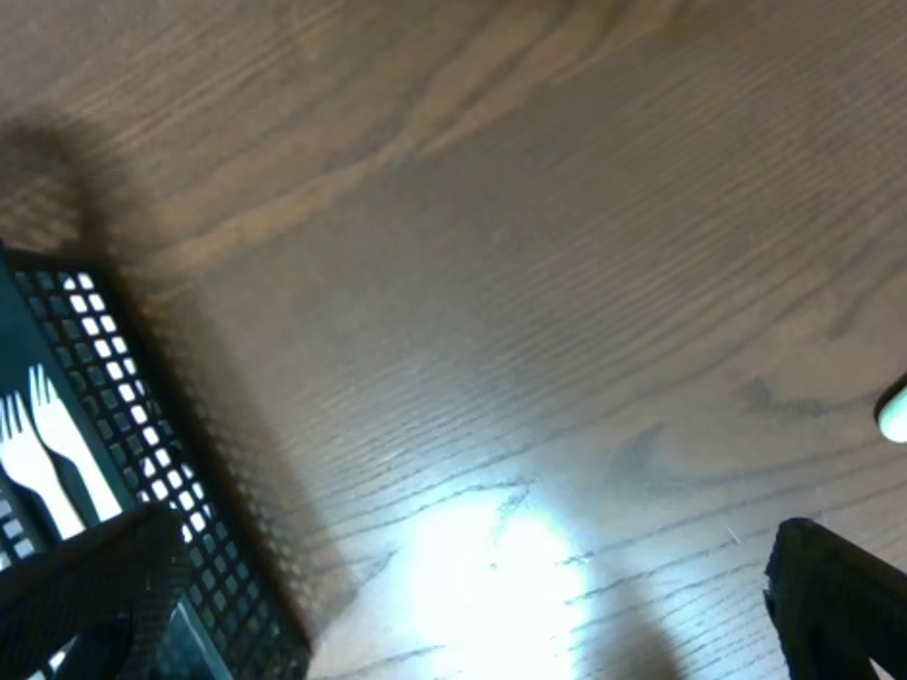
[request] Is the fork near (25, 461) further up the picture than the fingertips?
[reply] Yes
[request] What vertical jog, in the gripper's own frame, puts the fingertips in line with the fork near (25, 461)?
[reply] Down 13.7cm
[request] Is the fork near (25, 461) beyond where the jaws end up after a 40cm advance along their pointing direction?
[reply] No
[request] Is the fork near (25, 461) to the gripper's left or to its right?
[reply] Left
